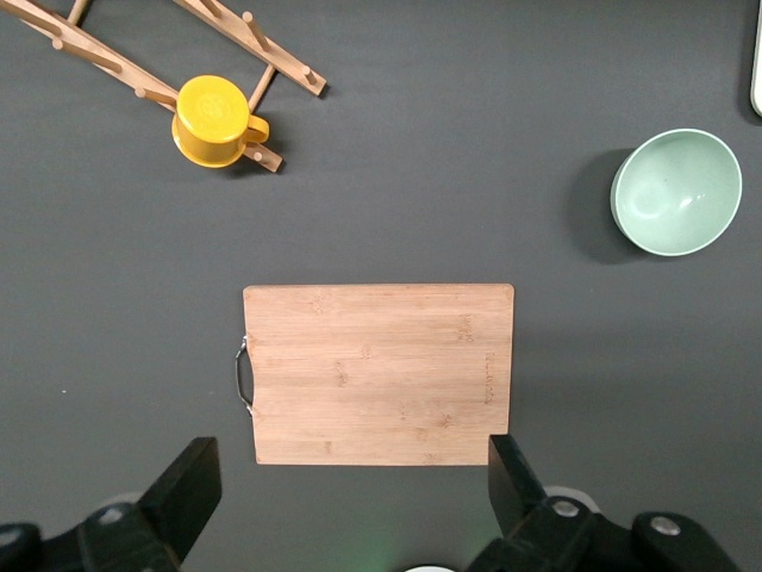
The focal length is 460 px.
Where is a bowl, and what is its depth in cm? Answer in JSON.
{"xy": [675, 190], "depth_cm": 53.7}
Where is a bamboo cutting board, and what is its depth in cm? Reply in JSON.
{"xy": [389, 374], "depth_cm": 58.3}
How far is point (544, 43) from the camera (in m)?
0.52
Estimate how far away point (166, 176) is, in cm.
55.7
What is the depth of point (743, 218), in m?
0.55
